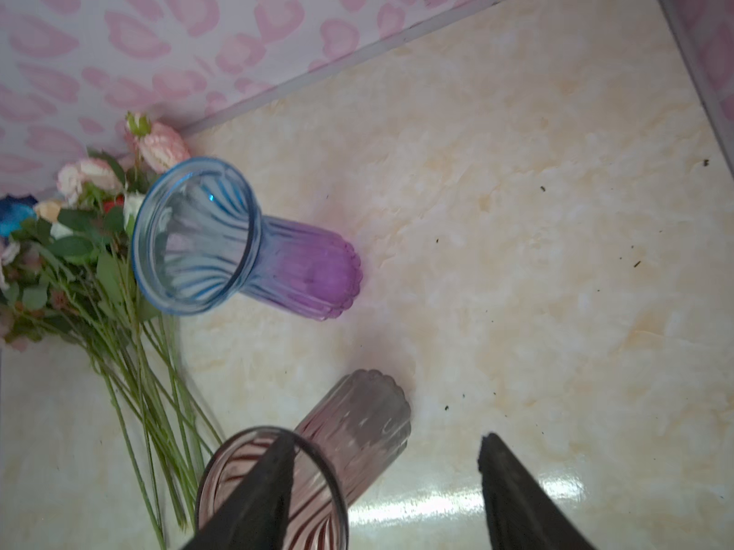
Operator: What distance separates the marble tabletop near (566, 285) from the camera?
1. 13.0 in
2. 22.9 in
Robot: 1. 13.0 in
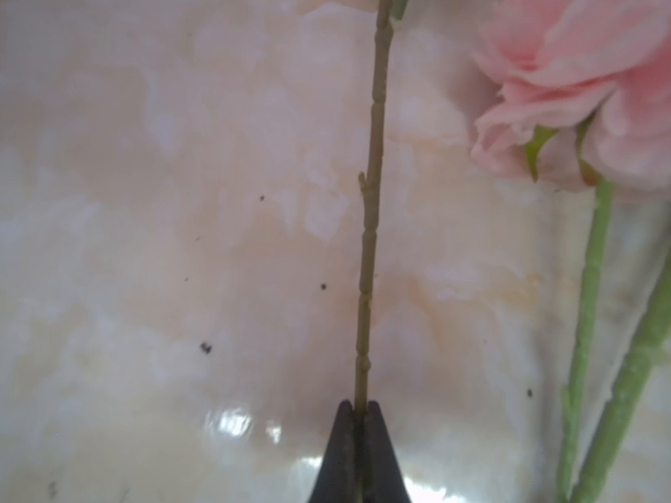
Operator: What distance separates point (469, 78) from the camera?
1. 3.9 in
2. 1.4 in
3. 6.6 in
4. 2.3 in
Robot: 1. 3.9 in
